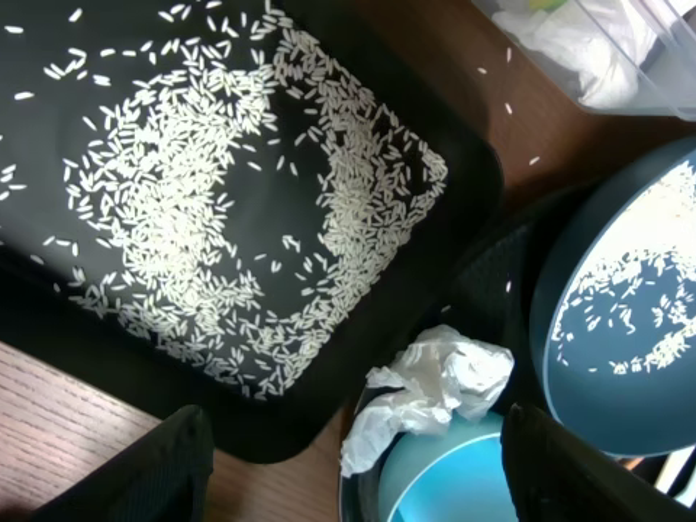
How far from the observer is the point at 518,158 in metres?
0.26

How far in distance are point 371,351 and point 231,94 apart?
0.14 meters

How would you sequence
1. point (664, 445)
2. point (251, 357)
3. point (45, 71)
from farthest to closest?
point (664, 445) → point (251, 357) → point (45, 71)

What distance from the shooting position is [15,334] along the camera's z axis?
19.4cm

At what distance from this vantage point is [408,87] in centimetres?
22.5

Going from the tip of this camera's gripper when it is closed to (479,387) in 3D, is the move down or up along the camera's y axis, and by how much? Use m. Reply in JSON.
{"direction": "down", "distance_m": 0.034}

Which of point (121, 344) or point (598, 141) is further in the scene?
point (598, 141)

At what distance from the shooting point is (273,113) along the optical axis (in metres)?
0.22

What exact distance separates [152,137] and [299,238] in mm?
81

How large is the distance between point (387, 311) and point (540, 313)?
0.259 feet

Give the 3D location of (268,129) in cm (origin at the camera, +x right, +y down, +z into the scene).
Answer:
(-3.7, -6.1, 22.1)

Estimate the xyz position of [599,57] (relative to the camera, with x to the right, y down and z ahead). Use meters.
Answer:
(0.121, -0.098, 0.223)

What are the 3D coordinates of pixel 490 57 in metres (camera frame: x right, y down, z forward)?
(0.073, -0.105, 0.240)

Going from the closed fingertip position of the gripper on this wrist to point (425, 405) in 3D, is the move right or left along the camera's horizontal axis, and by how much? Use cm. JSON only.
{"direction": "right", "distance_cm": 3.9}

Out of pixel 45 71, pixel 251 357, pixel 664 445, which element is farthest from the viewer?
pixel 664 445

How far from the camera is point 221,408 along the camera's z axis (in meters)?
0.24

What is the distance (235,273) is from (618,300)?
0.741 feet

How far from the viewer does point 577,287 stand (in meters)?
0.27

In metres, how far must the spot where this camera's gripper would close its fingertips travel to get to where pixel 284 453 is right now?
0.15

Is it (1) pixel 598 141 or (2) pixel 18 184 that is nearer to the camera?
(2) pixel 18 184

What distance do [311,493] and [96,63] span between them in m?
0.26

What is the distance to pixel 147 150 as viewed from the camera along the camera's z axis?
0.694ft

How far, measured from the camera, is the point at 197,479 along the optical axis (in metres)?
0.09

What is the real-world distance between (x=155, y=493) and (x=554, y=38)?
0.24 m

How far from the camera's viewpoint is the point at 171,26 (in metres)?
0.20

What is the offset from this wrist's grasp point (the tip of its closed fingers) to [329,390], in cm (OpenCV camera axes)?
(-1.1, 3.3, 15.0)

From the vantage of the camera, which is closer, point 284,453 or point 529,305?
point 284,453
